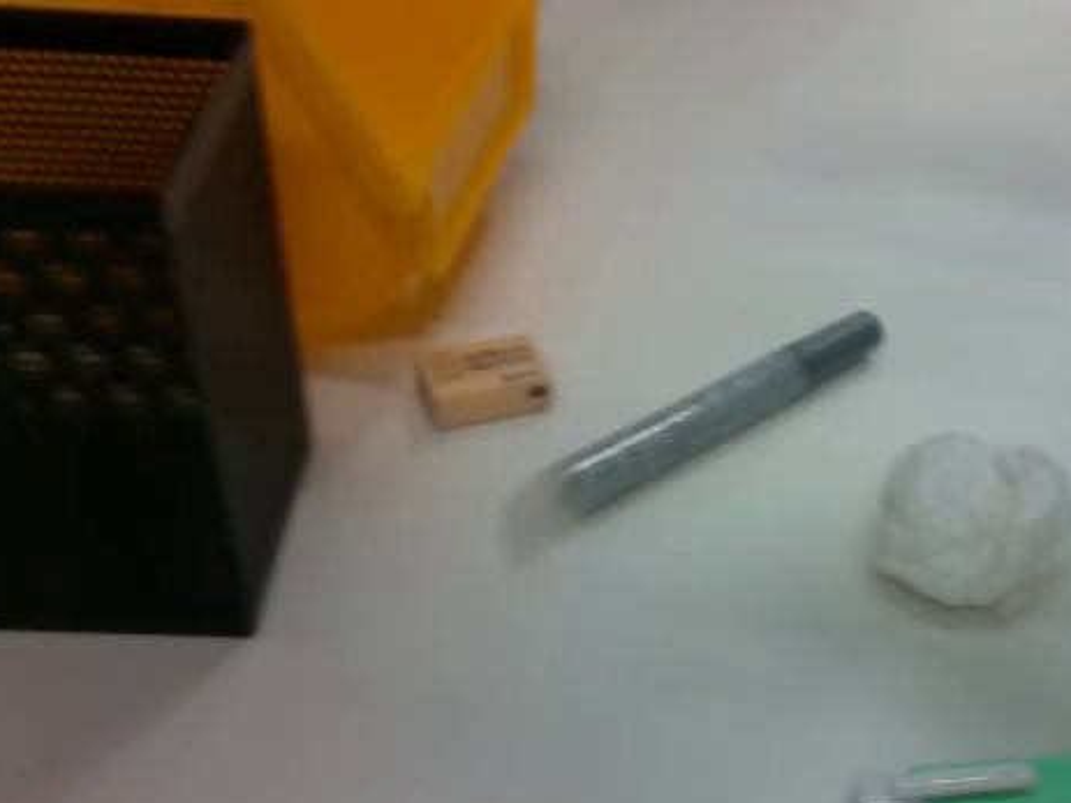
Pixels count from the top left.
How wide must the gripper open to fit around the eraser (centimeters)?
2.3 centimetres
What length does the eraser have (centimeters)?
3.3 centimetres
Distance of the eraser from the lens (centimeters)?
36.6 centimetres
